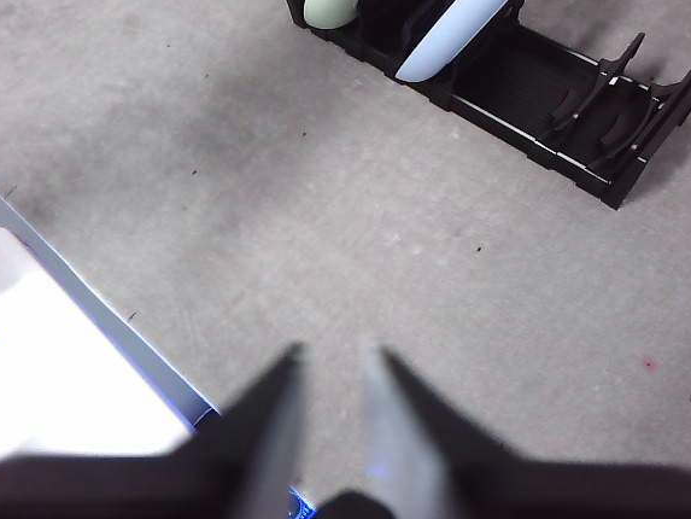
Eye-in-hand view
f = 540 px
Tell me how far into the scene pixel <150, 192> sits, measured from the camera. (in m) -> 0.568 m
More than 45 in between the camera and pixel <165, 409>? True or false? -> False
